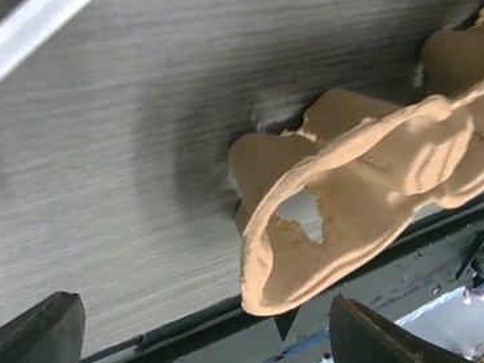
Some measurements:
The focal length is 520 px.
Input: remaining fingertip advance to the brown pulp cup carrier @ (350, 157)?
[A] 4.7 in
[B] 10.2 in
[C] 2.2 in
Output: C
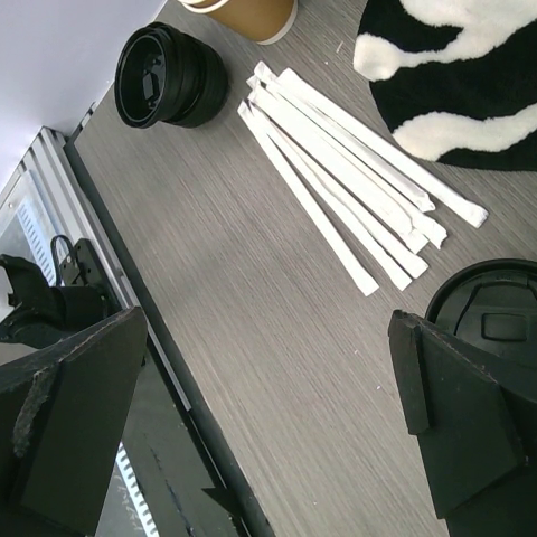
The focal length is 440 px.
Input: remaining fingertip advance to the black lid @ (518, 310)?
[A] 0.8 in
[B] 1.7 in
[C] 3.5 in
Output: B
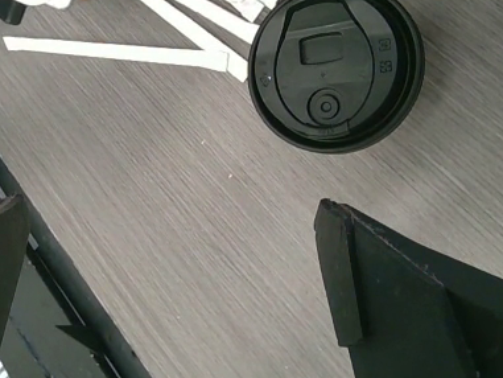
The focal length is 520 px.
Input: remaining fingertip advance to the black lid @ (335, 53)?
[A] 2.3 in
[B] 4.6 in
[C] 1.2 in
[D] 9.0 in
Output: B
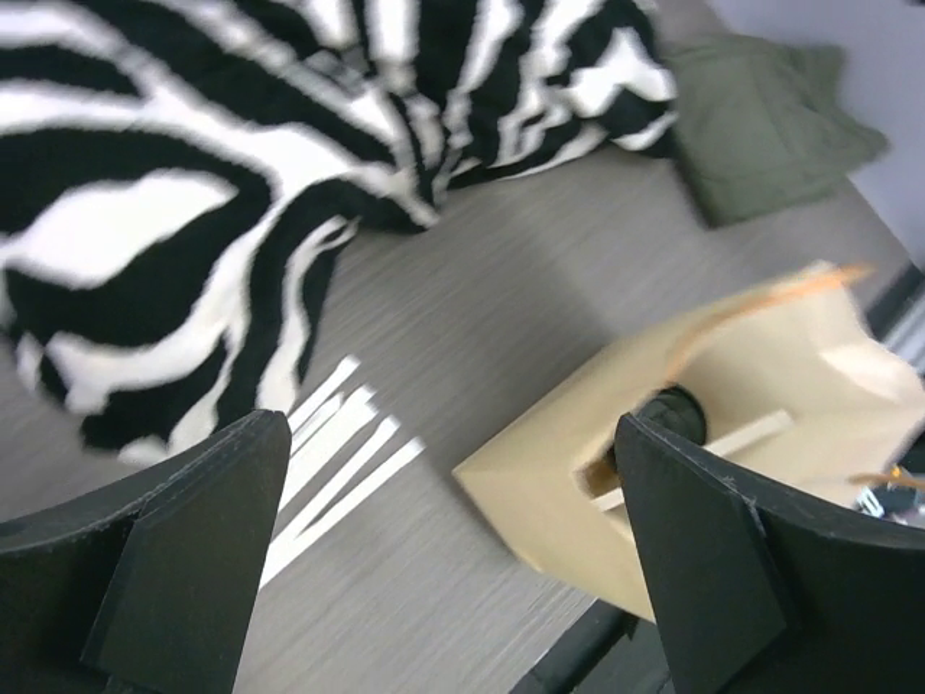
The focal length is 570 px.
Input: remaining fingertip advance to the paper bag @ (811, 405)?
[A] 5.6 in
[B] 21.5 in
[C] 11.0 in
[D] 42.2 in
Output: A
